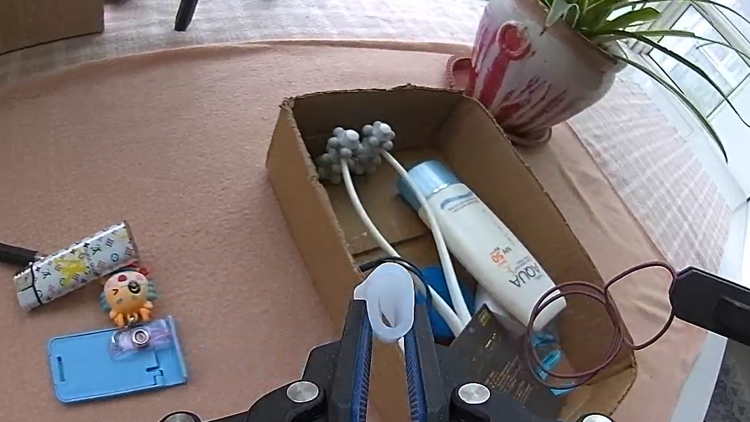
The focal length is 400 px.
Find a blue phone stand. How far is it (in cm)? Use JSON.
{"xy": [116, 360], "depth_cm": 16.1}
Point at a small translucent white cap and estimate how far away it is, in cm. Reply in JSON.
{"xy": [390, 304], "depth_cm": 11.1}
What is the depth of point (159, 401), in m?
0.16
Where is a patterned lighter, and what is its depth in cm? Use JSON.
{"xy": [77, 268], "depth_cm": 16.2}
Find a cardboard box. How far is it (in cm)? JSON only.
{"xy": [313, 212], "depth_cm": 21.3}
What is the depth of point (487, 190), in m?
0.32
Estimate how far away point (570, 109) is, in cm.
37.2
